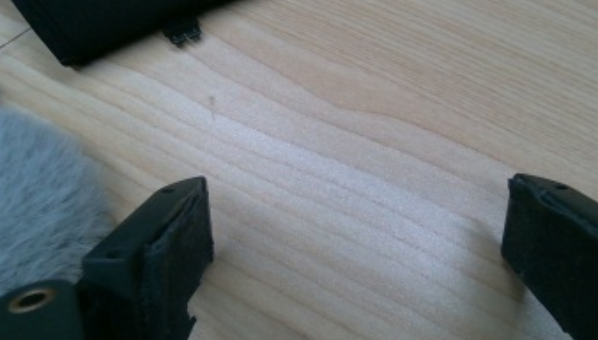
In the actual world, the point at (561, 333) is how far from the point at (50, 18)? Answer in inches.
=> About 7.1 inches
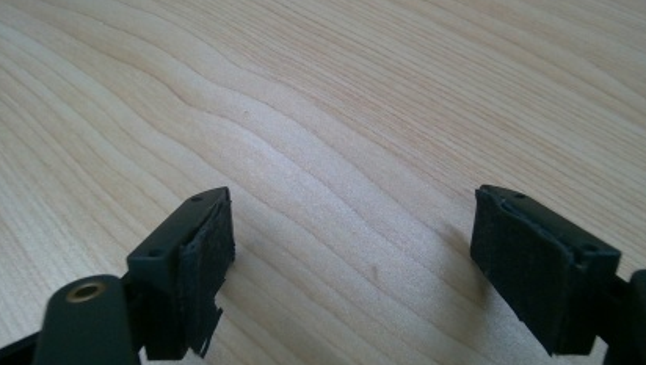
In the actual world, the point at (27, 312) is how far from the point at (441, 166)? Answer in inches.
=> About 5.3 inches
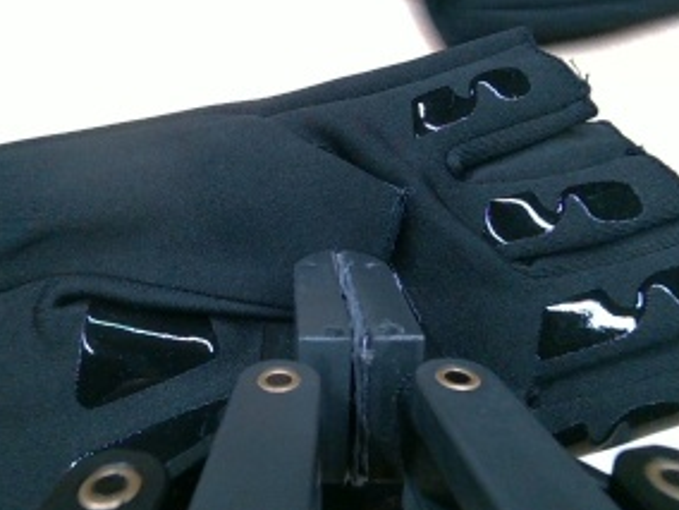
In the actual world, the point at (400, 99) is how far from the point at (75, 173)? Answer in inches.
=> About 3.3 inches
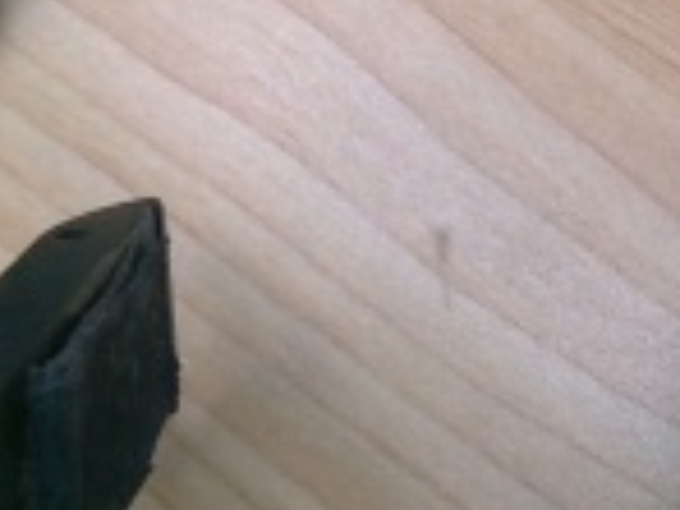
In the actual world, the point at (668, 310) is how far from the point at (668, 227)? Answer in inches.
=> About 0.4 inches
